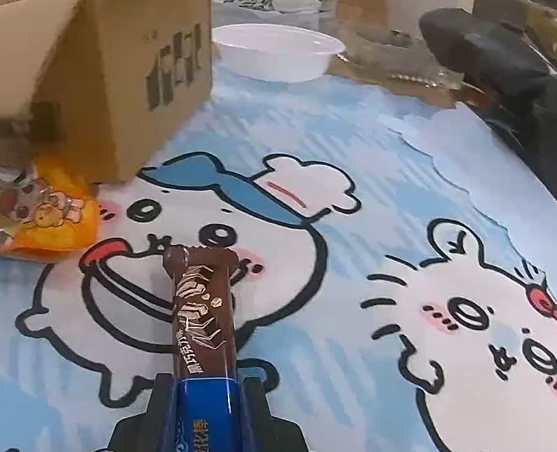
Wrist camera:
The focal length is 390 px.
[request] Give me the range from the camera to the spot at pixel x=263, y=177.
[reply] 9.2in.
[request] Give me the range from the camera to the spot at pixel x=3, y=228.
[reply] 6.0in.
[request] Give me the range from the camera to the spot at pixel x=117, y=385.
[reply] 4.8in.
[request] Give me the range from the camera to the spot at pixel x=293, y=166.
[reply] 9.8in.
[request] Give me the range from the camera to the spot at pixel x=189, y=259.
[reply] 6.2in.
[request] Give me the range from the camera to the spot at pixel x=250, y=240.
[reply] 7.5in.
